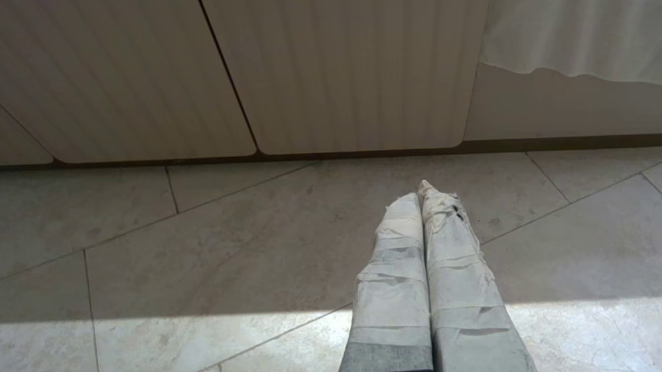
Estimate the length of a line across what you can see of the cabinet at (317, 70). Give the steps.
Actual span ≈ 41.5 cm
Edge pixels: (229, 70), (475, 70)
Span in pixels = 475 − 229 = 246 px
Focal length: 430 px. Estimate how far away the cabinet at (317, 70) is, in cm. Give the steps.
Distance = focal length × actual span / span in pixels = 430 × 41.5 / 246 = 72.5 cm
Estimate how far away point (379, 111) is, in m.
0.807
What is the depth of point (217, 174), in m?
0.936
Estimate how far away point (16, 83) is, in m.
0.718
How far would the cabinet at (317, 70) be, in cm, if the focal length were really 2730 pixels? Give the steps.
Distance = focal length × actual span / span in pixels = 2730 × 41.5 / 246 = 460.5 cm
